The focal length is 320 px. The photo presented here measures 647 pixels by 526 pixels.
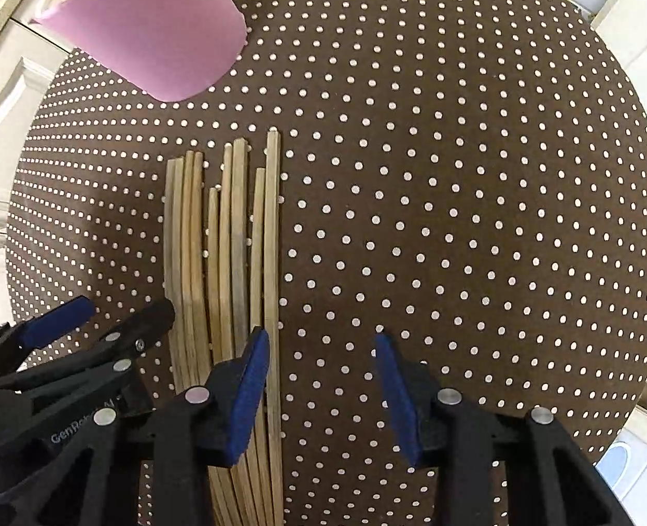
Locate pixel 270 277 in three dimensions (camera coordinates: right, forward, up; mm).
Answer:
(-29, 172, -8)

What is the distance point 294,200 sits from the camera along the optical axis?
0.565ft

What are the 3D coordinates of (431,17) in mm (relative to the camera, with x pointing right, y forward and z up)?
(72, 157, 162)

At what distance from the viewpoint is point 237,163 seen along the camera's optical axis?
0.576 feet

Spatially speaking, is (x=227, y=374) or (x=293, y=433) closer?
(x=227, y=374)

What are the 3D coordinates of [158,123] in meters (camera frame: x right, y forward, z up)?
(-0.119, 0.192, 0.099)

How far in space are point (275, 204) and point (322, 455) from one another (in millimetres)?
151

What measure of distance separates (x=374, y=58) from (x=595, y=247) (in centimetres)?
17.8

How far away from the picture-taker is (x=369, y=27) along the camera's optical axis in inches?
6.46

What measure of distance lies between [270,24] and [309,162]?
11.5cm

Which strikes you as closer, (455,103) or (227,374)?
(227,374)

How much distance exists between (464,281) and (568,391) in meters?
0.107

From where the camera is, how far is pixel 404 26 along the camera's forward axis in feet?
0.526

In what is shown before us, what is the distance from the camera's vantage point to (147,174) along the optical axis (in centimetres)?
19.0

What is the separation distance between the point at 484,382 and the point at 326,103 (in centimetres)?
18.3

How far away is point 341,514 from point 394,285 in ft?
0.531

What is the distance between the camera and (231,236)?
0.580 feet

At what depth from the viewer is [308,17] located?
171mm

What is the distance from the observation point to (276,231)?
17.3 cm

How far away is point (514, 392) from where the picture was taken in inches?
5.93
